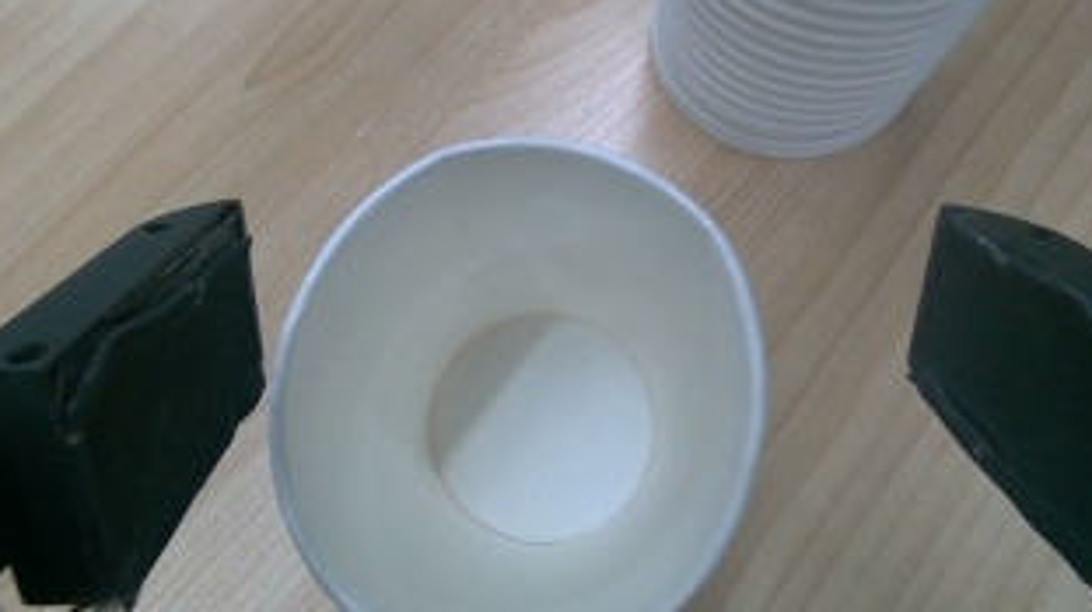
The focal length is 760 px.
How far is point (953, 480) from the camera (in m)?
0.173
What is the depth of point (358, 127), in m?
0.211
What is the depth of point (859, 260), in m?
0.190
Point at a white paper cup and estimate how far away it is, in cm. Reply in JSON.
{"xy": [519, 375], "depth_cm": 18.7}
